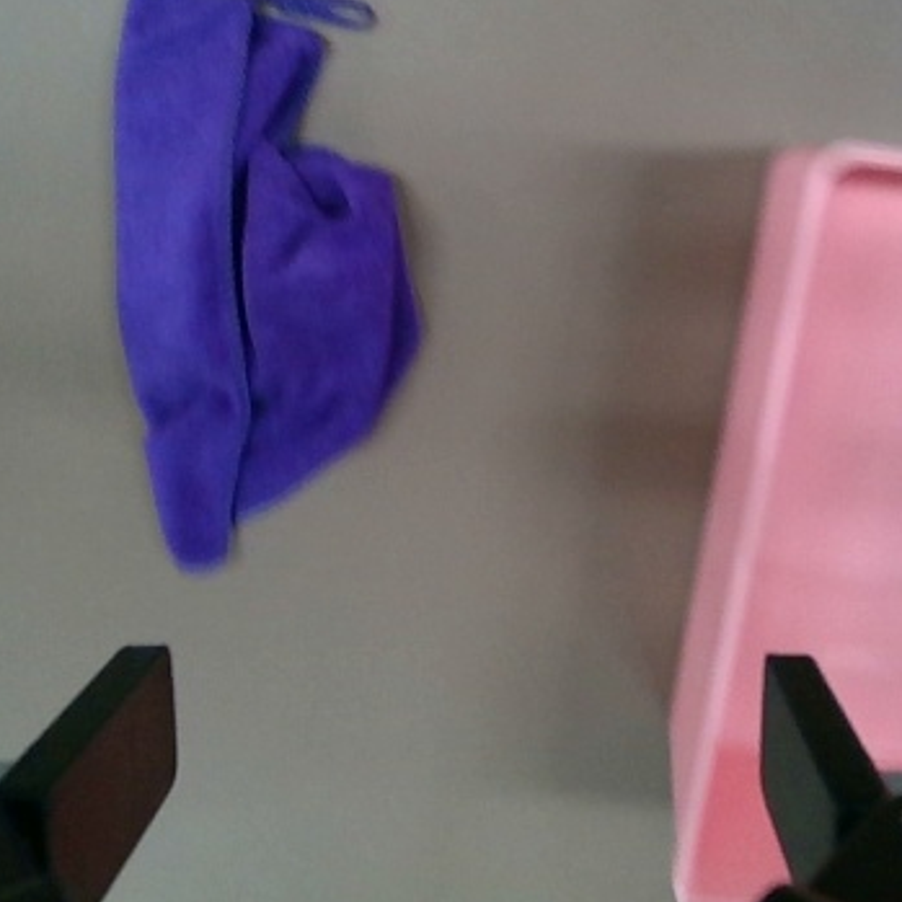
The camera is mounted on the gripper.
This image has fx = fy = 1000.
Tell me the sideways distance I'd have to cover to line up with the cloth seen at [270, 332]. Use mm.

Around 100 millimetres to the left.

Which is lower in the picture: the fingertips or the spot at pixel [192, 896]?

In the picture, the spot at pixel [192, 896] appears lower than the fingertips.

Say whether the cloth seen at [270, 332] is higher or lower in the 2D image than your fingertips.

In the 2D image, the cloth seen at [270, 332] appears higher than the fingertips.

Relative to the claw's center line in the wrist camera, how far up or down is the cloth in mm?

Moving 21 millimetres up aligns it.

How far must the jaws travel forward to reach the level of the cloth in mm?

Roughly 256 millimetres.

